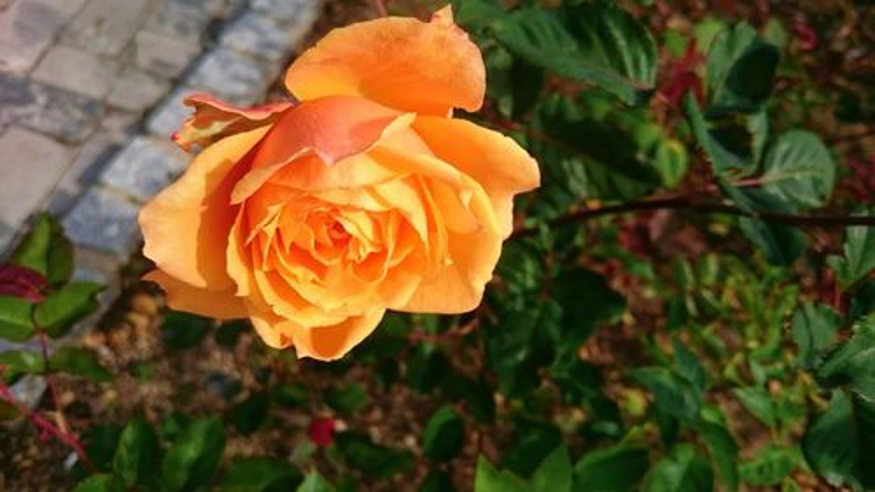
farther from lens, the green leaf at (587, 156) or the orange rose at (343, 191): the green leaf
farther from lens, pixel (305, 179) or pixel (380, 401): pixel (380, 401)
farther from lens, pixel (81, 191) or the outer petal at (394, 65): pixel (81, 191)
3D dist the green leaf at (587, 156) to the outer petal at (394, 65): 0.150 m
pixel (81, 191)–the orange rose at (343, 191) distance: 0.401 m
